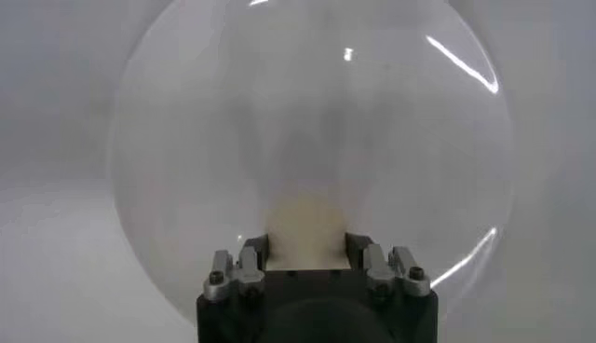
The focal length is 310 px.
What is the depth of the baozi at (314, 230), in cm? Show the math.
True size ≈ 6.1 cm
Edges: (266, 232), (345, 230)
Size in pixels = sqrt((345 - 266)^2 + (232 - 230)^2) = 79 px
Depth = focal length * true size / size in pixels = 310 * 6.1 / 79 = 23.9 cm
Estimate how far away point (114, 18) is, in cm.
25.5
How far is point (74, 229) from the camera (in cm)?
24.9
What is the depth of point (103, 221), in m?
0.251
